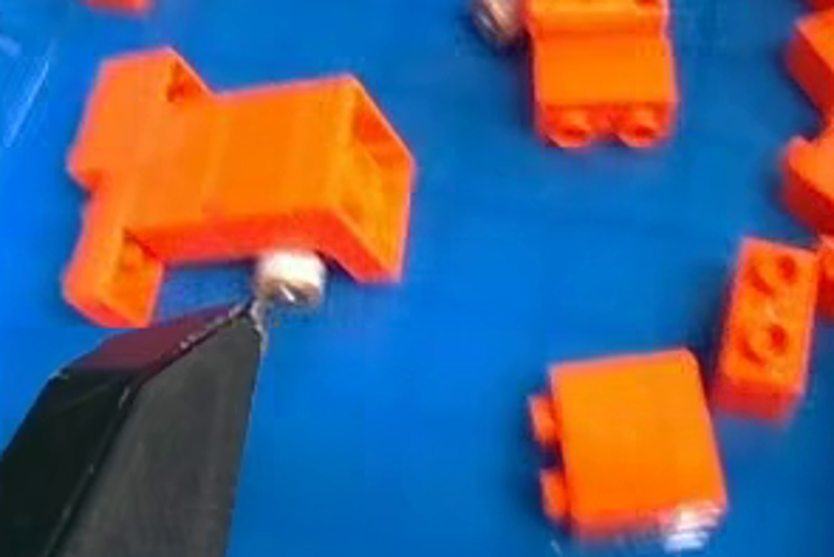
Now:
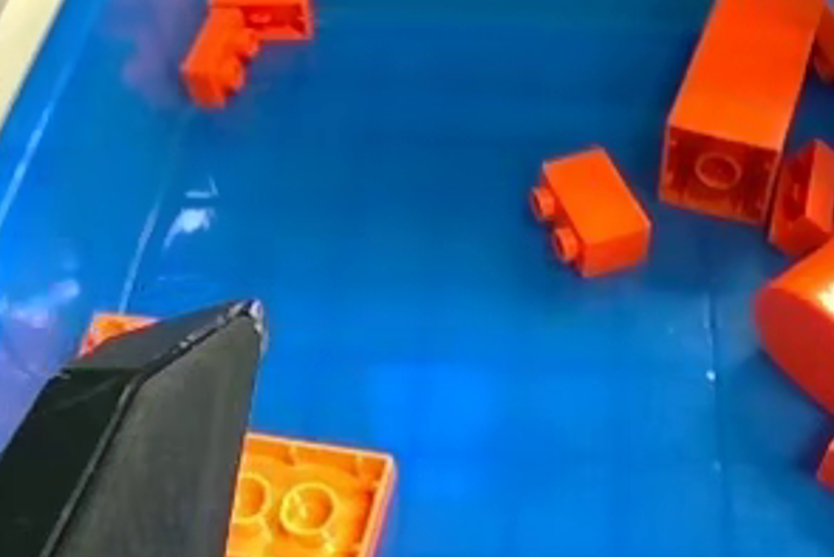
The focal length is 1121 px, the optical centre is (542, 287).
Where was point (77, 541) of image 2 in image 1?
on the gripper
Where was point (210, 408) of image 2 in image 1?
on the gripper
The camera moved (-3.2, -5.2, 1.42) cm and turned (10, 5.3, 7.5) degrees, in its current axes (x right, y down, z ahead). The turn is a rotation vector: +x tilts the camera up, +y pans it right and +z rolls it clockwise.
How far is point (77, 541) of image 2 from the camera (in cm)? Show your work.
In image 1: it moves with the camera, so can't triangulate
Depth by eye: about 6.6 cm
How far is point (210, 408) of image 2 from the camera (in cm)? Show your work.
In image 1: it moves with the camera, so can't triangulate
Depth by eye: about 8.8 cm
